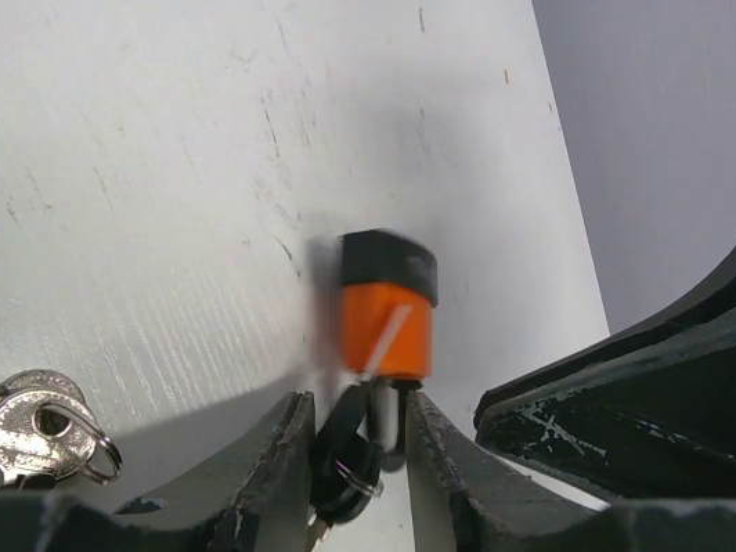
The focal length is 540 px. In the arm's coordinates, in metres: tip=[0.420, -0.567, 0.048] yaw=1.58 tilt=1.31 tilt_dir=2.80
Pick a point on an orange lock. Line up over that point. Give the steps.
Orange lock: pixel (388, 273)
Where the gripper would land: (355, 403)
Error right in the image ≈ 0.003 m
Error up in the image ≈ 0.037 m
Image right, in the arm's axes = (cos(yaw), sin(yaw)) = (cos(1.58), sin(1.58)) = (-0.009, 1.000)
Image up, in the arm's axes = (-sin(yaw), cos(yaw)) = (-1.000, -0.009)
Move = error right · image right + error up · image up = 0.003 · (-0.009, 1.000) + 0.037 · (-1.000, -0.009) = (-0.037, 0.003) m
Target = tip + move = (0.420, -0.567) + (-0.037, 0.003) = (0.383, -0.564) m
Length of the move = √((-0.037)² + 0.003²) = 0.037 m
Already lined up (within 0.02 m)? 0.037 ≥ 0.02, so no
